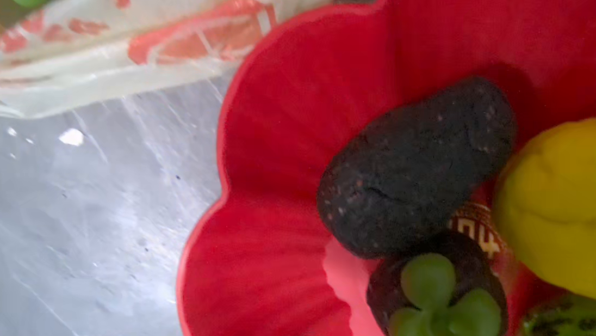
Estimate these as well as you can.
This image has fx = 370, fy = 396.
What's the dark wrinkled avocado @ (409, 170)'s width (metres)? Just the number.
0.046
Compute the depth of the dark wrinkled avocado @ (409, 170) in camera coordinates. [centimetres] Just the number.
13.6
